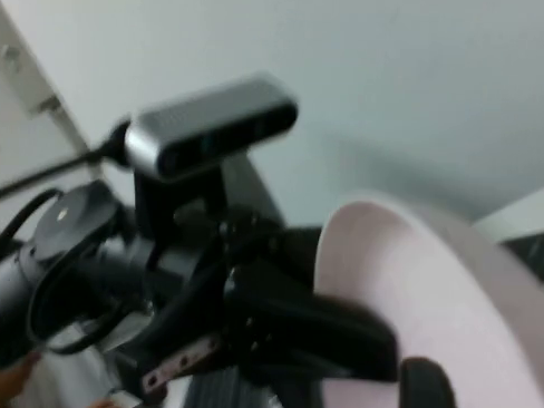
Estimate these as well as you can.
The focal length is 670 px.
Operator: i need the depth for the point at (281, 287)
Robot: 24.6 cm
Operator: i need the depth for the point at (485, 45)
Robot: 88.0 cm
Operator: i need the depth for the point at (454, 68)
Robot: 89.7 cm
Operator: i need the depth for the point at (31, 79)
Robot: 257.6 cm
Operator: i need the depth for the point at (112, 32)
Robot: 94.6 cm
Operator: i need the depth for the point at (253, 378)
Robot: 23.7 cm
